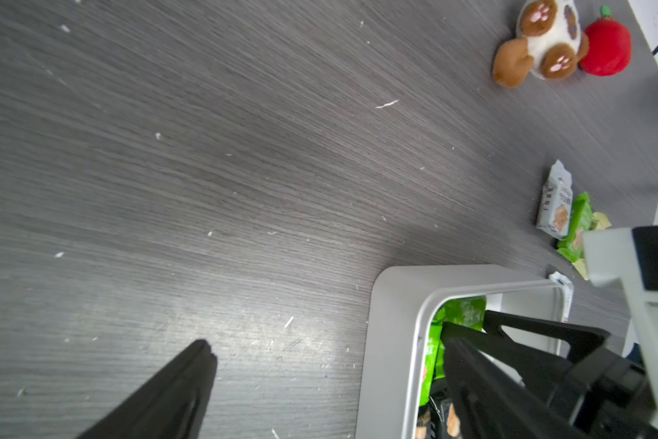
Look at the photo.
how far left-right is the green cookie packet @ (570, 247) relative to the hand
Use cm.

Right: 32.6 centimeters

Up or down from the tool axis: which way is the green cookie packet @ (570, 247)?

Down

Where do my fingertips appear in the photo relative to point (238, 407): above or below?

Above

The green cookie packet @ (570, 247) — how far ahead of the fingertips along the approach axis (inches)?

About 8.2 inches

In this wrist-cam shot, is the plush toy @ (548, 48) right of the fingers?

Yes

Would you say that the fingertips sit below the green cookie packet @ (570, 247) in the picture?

Yes

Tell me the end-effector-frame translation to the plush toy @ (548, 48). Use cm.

Right: 21.9 centimeters, then up: 11.5 centimeters, then forward: 21.7 centimeters

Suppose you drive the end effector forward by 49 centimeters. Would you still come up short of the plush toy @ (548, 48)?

No

